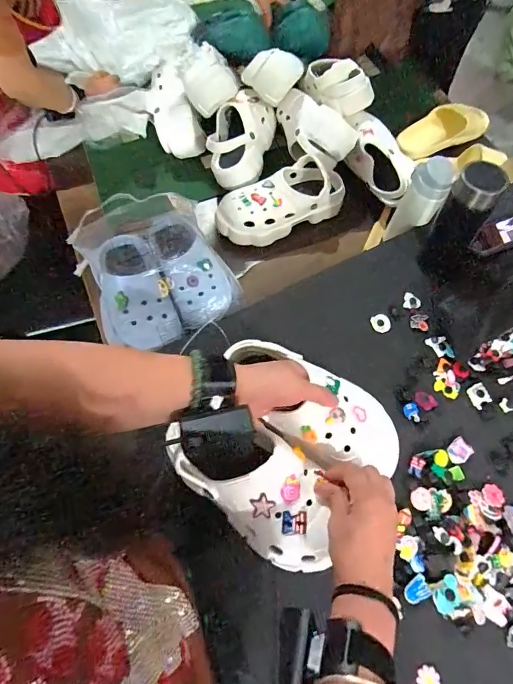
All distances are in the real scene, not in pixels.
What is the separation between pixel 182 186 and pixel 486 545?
0.858 metres

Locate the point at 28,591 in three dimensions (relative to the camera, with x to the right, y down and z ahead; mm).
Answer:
(-106, 115, 225)

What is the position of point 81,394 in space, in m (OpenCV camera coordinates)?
(-0.148, 0.042, 0.381)

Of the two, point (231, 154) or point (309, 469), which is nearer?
point (309, 469)

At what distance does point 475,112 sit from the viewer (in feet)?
2.809

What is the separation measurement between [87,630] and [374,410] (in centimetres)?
37.4

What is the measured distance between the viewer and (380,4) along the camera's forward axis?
845 mm

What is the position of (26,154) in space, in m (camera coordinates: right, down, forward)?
(-0.504, -0.417, 0.909)

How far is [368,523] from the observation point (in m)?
0.415

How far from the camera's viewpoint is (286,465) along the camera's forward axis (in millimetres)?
479

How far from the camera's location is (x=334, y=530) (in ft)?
1.377

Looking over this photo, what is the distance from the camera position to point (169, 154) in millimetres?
886

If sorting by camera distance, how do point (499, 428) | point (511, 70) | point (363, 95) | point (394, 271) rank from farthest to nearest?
point (511, 70)
point (363, 95)
point (394, 271)
point (499, 428)

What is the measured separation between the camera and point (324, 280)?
664 millimetres

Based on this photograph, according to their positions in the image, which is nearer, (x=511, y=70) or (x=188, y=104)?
(x=188, y=104)

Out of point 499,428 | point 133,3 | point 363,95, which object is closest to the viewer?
point 499,428

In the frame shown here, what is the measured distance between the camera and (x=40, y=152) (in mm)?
905

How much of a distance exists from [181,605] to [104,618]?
90mm

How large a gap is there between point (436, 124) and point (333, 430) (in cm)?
76.7

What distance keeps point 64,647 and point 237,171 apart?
77.0 centimetres

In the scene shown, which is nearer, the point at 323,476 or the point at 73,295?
the point at 323,476

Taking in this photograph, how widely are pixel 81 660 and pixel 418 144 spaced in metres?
0.999

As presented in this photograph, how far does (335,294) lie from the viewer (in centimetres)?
65.8
